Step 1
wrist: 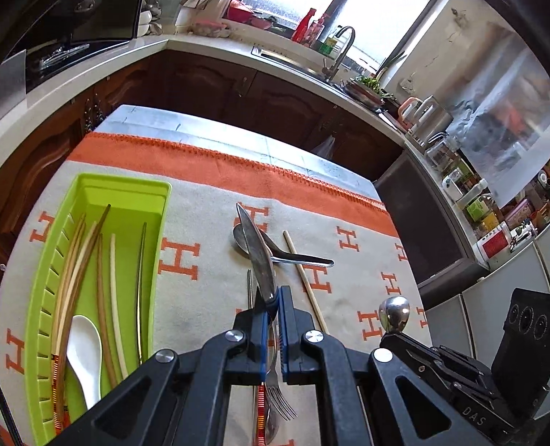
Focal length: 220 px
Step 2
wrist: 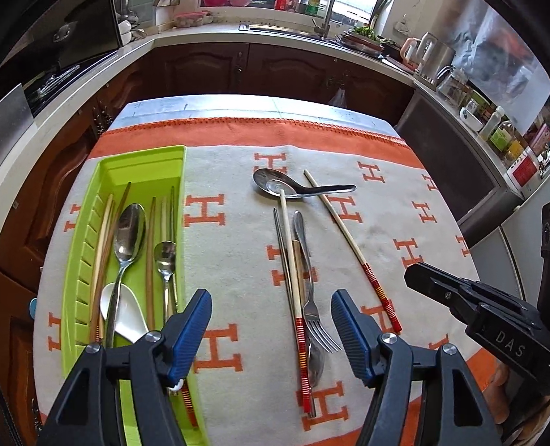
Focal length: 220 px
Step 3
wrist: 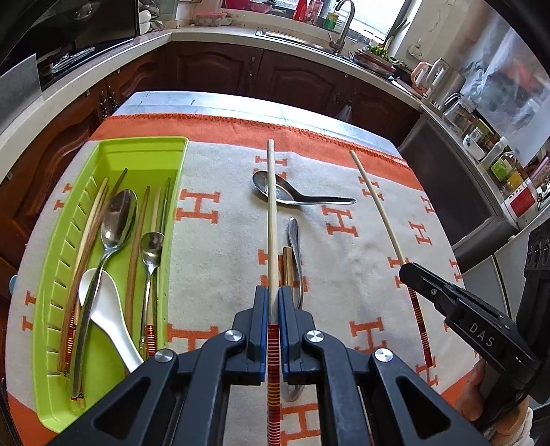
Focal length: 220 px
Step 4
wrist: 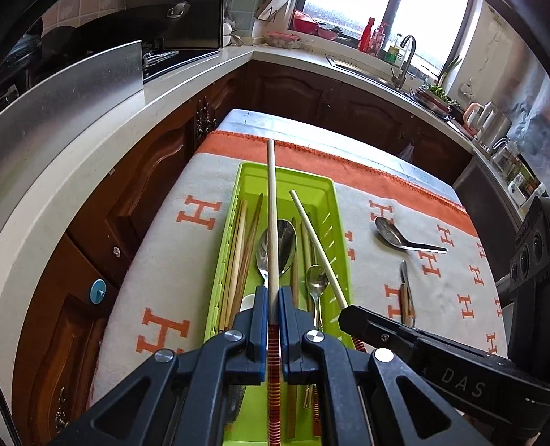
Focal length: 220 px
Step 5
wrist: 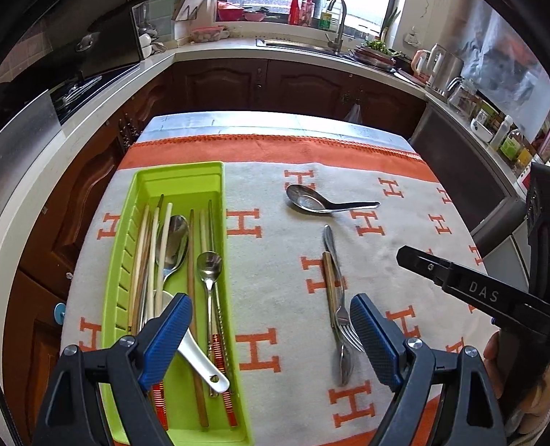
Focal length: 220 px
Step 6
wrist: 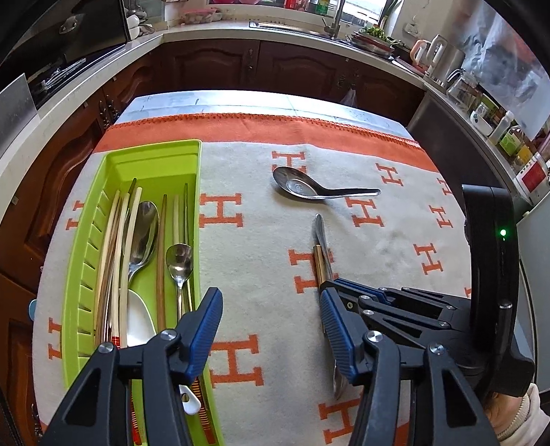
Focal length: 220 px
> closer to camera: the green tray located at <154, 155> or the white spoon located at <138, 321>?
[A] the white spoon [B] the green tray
A
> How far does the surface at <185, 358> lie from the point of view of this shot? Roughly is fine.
3 in.
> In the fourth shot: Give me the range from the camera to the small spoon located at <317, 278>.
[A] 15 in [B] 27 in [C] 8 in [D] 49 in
C
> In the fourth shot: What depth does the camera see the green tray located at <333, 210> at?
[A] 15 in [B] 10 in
B
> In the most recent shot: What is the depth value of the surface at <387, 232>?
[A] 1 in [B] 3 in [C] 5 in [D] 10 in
D
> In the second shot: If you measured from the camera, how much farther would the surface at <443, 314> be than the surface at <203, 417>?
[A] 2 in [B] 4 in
B
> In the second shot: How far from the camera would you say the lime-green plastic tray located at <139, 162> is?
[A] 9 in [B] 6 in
A
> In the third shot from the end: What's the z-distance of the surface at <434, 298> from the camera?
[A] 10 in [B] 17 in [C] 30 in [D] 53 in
A
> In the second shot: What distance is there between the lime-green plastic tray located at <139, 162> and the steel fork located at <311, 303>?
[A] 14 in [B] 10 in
B
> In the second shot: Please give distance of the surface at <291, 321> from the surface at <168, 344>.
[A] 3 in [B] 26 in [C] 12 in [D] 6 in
D
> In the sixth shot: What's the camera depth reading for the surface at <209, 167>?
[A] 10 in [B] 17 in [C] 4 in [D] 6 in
A
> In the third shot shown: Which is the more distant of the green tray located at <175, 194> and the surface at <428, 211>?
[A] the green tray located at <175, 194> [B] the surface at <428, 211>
B
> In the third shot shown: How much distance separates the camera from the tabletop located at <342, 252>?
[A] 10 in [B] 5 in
A
